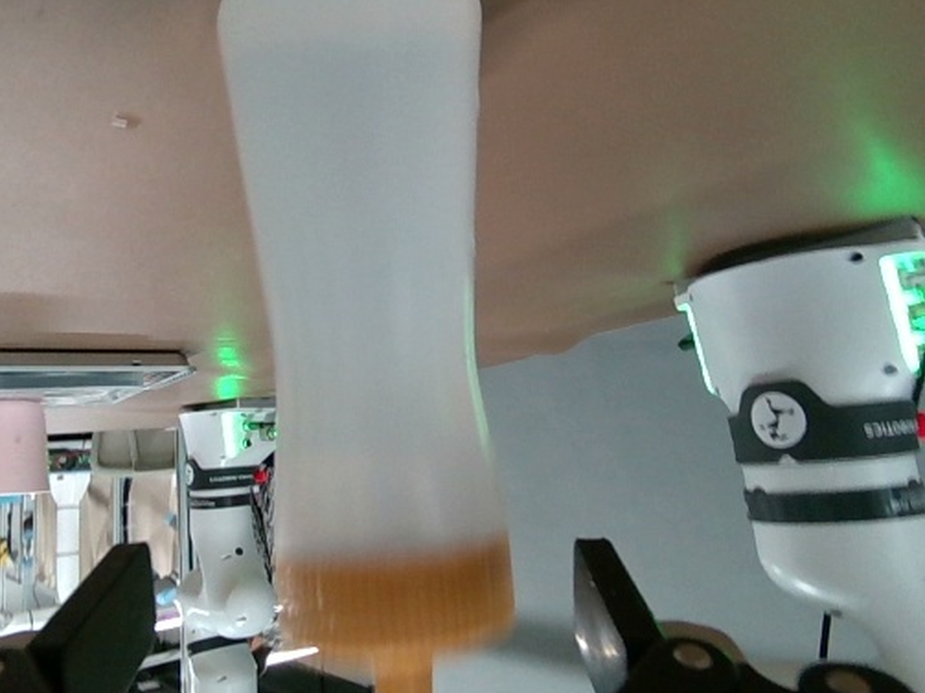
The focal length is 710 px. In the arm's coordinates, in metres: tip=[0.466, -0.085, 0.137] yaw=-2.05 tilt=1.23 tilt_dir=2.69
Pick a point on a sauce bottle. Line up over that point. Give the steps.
Sauce bottle: at (361, 287)
Going straight down, the gripper lands at: (335, 12)
Gap right in the picture ~ 0.003 m
Gap up in the picture ~ 0.024 m, ignoring height (the point only appears below the landing spot because of the viewpoint)
Picture right, in the arm's axes = (cos(yaw), sin(yaw)) = (cos(-2.05), sin(-2.05)) = (-0.461, -0.887)
Picture up, in the arm's axes = (-sin(yaw), cos(yaw)) = (0.887, -0.461)
Move = gap right * picture right + gap up * picture up = 0.003 * (-0.461, -0.887) + 0.024 * (0.887, -0.461) = (0.020, -0.014) m
New position = tip + move = (0.466, -0.085) + (0.020, -0.014) = (0.486, -0.099) m
Length of the move = sqrt(0.020**2 + (-0.014)**2) = 0.024 m
Already lined up (within 0.02 m)? 0.024 >= 0.02, so no
